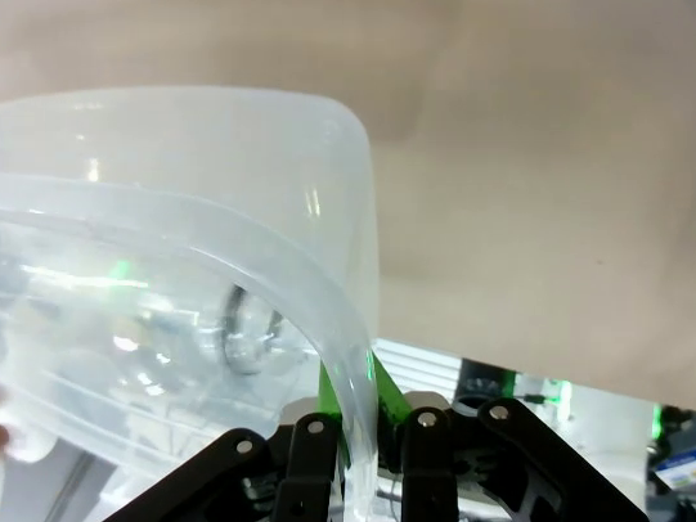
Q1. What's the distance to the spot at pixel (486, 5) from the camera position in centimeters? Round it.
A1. approximately 21 cm

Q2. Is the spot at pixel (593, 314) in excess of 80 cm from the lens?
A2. no

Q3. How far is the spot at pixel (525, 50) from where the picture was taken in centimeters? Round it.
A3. approximately 22 cm

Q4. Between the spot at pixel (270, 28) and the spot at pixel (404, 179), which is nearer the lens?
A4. the spot at pixel (270, 28)

